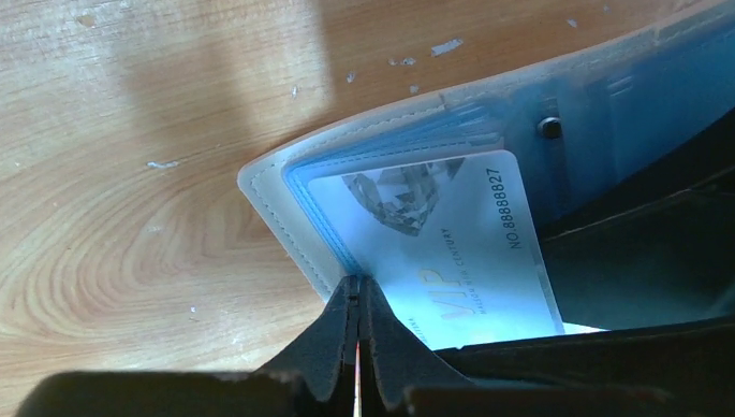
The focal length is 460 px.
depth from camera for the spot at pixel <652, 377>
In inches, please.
2.9 in
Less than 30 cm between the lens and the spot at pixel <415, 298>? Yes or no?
yes
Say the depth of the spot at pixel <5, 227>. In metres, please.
0.112 m
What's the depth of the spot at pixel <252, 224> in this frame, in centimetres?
13.2 cm
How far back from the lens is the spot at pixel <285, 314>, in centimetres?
15.2 cm
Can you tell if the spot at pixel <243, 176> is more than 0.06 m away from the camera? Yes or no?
yes
